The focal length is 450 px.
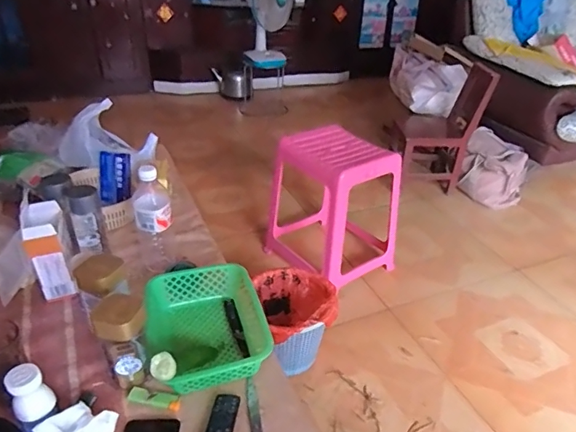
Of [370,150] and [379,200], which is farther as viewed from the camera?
[379,200]

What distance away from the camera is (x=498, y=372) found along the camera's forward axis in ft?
4.133

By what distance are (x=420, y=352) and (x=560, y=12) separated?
2063mm

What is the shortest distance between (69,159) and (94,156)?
8.3 centimetres

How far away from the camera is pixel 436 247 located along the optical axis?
1.743 metres

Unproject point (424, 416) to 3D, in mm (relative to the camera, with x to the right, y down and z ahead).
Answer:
(355, 522, 1136)

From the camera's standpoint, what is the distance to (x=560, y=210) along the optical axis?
1.987 meters

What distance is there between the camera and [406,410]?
1.148 meters

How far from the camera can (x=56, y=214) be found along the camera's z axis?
86.9cm

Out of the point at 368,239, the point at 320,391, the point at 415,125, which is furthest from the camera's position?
the point at 415,125

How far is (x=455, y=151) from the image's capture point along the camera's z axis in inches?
80.90

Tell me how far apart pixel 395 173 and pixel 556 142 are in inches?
47.02

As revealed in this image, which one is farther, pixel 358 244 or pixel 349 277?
pixel 358 244

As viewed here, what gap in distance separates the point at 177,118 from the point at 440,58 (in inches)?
54.47

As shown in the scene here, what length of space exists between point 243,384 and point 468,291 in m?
1.065

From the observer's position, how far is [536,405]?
1.169 meters

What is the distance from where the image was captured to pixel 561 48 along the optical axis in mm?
2106

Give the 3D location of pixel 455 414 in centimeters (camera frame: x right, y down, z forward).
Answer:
(44.0, 52.1, 114.0)

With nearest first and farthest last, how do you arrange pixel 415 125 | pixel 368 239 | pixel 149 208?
pixel 149 208 → pixel 368 239 → pixel 415 125

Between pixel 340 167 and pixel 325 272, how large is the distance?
1.129ft

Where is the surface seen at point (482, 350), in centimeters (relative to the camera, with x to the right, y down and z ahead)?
(58.8, 40.7, 132.2)

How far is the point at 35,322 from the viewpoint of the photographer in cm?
79.9
